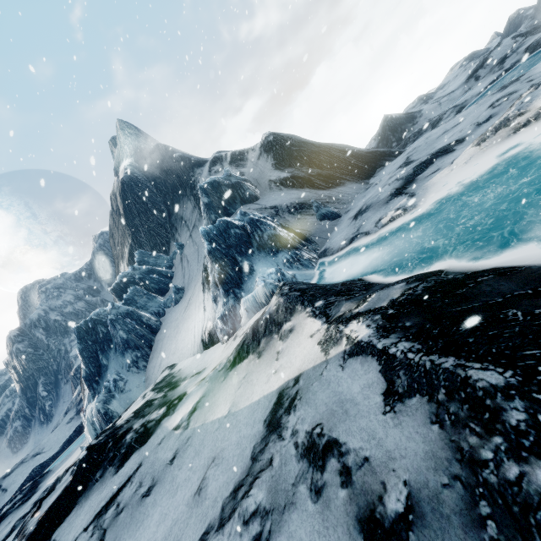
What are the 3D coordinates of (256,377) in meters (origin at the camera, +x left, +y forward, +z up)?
(0.37, 7.13, -2.82)

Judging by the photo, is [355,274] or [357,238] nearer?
[355,274]

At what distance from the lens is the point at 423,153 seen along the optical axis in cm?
1681

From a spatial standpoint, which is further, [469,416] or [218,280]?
[218,280]

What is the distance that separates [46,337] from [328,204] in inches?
2539

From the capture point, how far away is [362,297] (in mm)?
6660

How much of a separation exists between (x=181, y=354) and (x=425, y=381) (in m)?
17.0

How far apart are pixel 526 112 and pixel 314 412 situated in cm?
1228

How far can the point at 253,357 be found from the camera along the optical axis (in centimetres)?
814

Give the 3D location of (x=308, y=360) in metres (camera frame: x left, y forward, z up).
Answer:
(-0.78, 5.49, -1.83)

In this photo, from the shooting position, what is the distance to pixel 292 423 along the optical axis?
13.7 ft

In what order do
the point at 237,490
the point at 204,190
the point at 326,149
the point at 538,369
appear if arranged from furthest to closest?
the point at 326,149
the point at 204,190
the point at 237,490
the point at 538,369

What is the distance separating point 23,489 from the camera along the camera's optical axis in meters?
18.9

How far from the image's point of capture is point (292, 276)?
525 inches

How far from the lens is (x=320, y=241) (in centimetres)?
1727

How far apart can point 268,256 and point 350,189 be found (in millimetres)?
10174

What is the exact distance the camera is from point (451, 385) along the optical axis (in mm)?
2611

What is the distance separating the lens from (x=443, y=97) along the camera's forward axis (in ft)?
103

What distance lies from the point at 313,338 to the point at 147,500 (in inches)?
215

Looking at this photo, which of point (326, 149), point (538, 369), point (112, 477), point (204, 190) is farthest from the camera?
point (326, 149)

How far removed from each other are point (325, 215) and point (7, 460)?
7003 centimetres

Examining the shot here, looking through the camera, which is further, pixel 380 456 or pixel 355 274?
pixel 355 274

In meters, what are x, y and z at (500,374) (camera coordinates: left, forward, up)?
(-2.02, 2.38, -0.91)
